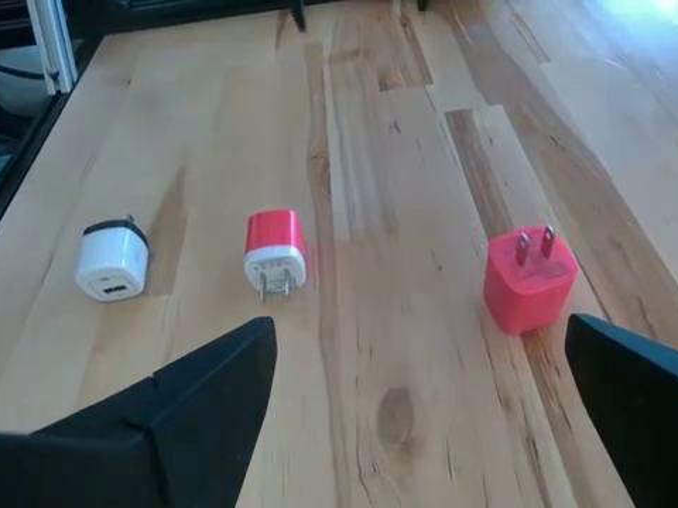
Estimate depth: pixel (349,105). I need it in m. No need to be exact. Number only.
0.36
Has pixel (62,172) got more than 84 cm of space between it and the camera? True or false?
False
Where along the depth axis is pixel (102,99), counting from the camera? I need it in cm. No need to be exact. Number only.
42
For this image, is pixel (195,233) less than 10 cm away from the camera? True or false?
False
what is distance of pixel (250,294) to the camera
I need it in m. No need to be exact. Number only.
0.26
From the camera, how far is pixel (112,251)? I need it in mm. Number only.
259
